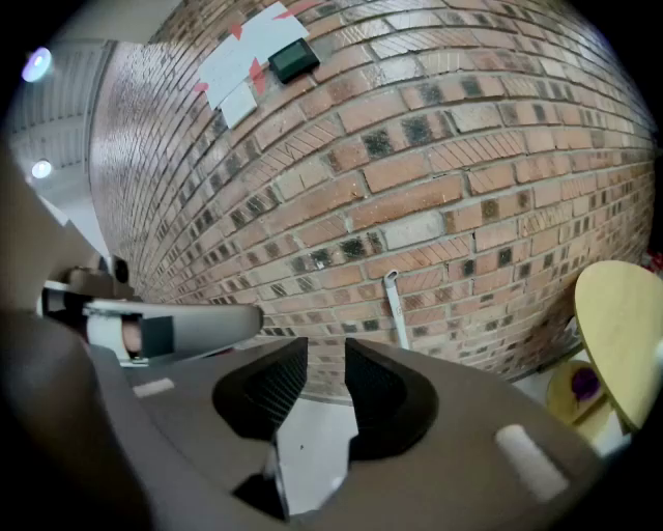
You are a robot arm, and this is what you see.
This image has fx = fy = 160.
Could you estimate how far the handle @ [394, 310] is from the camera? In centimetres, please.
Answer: 36.4cm
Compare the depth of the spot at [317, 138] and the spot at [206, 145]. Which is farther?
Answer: The spot at [206, 145]
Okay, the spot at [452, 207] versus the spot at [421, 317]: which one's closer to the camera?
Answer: The spot at [452, 207]
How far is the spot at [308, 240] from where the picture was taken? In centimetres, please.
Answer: 35.8cm
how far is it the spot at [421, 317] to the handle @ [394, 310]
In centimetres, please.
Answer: 9.4cm
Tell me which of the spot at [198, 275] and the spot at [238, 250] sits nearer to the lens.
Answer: The spot at [238, 250]
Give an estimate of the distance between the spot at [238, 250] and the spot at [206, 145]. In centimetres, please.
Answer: 31.5cm
